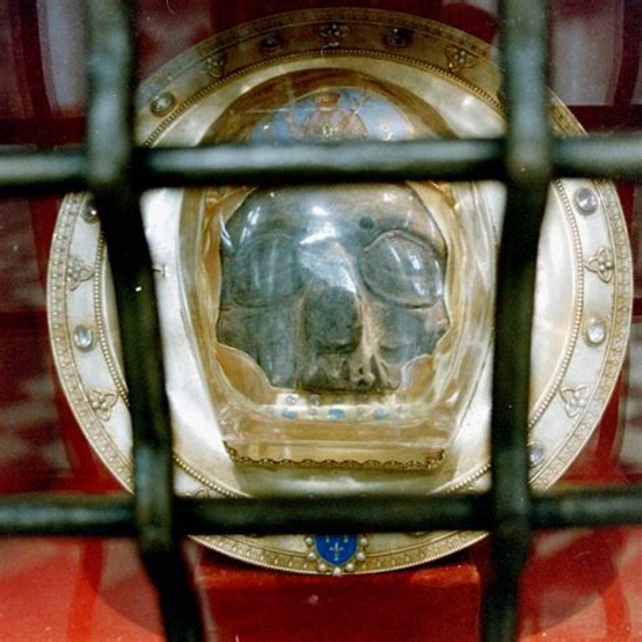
- viewer distance to the surface at (432, 321): 0.86 meters
- deeper object, the surface at (214, 234) vs the surface at (276, 159): the surface at (214, 234)
- depth of the human skull: 0.85 meters
- the surface at (31, 388) depth from viewpoint: 0.90 meters
